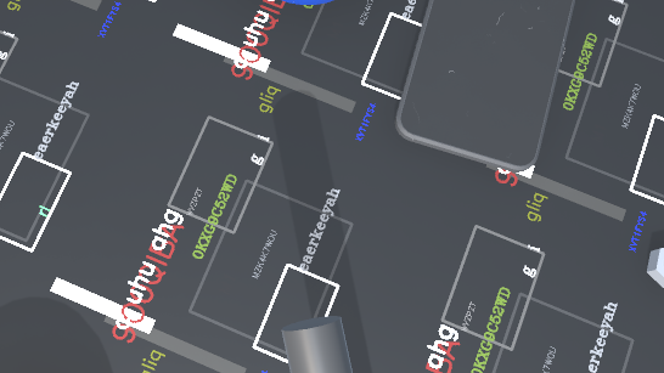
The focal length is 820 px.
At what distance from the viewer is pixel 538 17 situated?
1.488 feet

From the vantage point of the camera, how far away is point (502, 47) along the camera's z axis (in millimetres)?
448

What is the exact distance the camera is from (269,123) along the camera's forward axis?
0.43m

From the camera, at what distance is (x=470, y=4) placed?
0.45 m

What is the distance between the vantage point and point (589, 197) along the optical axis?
0.44m

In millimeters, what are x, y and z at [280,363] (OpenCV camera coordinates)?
(-26, 88, 407)

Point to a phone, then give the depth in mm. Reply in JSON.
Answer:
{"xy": [495, 28], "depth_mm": 450}

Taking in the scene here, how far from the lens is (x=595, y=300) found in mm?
431

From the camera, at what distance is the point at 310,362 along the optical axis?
11.37 inches

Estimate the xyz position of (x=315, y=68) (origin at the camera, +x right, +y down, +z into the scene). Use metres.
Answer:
(-0.009, -0.064, 0.443)

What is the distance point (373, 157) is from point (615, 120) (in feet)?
0.43

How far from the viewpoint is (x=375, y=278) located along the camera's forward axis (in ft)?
1.38
